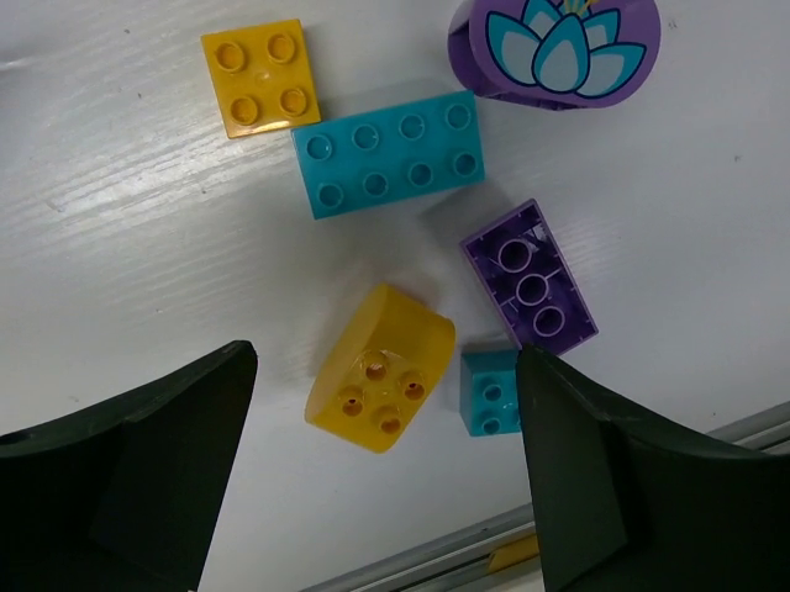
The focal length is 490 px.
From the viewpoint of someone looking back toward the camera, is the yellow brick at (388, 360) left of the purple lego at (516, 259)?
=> No
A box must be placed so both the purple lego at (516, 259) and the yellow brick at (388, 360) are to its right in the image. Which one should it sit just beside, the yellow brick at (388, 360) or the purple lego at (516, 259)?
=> The yellow brick
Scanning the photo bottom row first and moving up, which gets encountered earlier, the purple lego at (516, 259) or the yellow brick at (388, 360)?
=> The yellow brick
